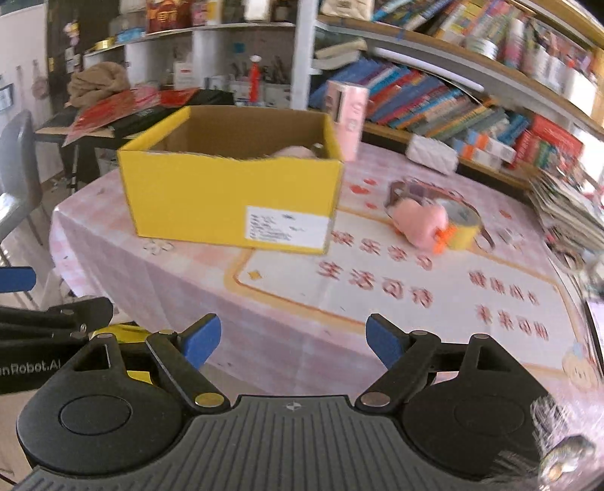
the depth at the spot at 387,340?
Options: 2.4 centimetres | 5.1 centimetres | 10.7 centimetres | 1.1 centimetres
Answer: 10.7 centimetres
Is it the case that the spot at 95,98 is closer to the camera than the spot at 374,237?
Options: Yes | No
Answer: No
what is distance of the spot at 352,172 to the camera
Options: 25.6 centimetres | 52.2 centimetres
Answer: 52.2 centimetres
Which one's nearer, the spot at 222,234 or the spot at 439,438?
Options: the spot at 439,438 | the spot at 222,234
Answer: the spot at 439,438
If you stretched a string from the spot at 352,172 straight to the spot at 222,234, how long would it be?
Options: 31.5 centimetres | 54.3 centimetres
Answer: 31.5 centimetres
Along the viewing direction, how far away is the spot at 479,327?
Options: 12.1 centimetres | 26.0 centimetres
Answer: 26.0 centimetres
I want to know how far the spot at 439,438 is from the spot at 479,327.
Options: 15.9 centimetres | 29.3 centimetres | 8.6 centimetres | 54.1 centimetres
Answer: 29.3 centimetres
